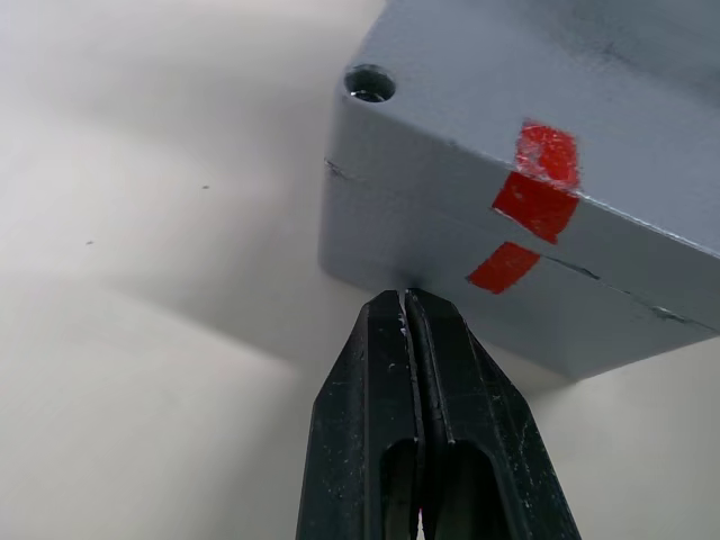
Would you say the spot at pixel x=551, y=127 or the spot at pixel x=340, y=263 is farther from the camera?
Depth comparison of the spot at pixel x=551, y=127 and the spot at pixel x=340, y=263: the farther is the spot at pixel x=340, y=263.

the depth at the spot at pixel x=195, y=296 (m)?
The image puts the spot at pixel x=195, y=296 at a depth of 0.105 metres.

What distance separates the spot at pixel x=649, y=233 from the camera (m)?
From the lens, the spot at pixel x=649, y=233 is about 0.064 metres away.

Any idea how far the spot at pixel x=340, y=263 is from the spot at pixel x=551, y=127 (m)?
The spot at pixel x=551, y=127 lies at a distance from the spot at pixel x=340, y=263 of about 0.050 metres.

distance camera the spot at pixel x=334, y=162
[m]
The depth at the spot at pixel x=334, y=162 is 0.071 metres.

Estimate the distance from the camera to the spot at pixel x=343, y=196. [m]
Measured from the camera, the spot at pixel x=343, y=196 is 0.076 metres away.

